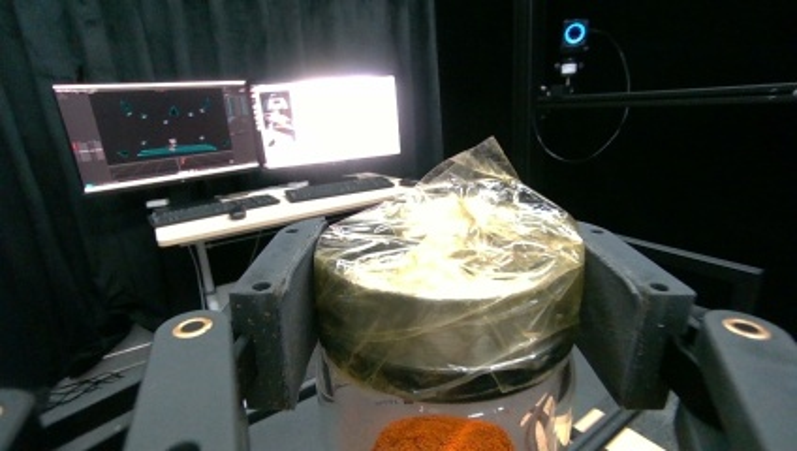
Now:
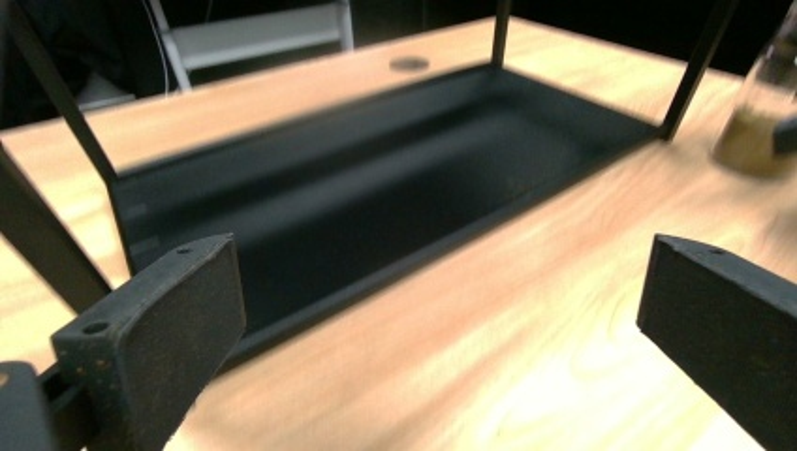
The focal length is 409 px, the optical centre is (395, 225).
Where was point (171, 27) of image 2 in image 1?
[215, 287]
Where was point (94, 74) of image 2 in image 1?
[136, 325]
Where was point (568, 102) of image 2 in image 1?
out of view
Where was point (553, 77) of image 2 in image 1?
out of view
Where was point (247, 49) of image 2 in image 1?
hidden
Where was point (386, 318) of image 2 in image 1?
out of view
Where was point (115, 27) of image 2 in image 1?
[166, 285]
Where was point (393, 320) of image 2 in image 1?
out of view
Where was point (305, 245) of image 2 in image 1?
out of view
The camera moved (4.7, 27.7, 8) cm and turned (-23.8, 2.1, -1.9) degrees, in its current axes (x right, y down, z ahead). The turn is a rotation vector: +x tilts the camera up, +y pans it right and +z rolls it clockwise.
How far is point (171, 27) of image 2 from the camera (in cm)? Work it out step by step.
Same point in image 1: (215, 287)
Lens distortion: small
Corrected for the turn = (215, 287) rotated by (23.8, -2.1, 1.9) degrees = (192, 107)
Shift in y = 107 - 27 = 80 px
Pixels from centre = 107 - 225 = -118 px
Depth = (focal length * move down - pixels from centre * move ahead) / shift = (409 * 27.7 - (-118) * 8) / 80 = (11329.3 - (-944)) / 80 = 12273.3 / 80 = 153.4 cm
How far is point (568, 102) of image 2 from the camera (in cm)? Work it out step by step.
Same point in image 1: out of view, so can't triangulate
Depth ≈ 36.9 cm
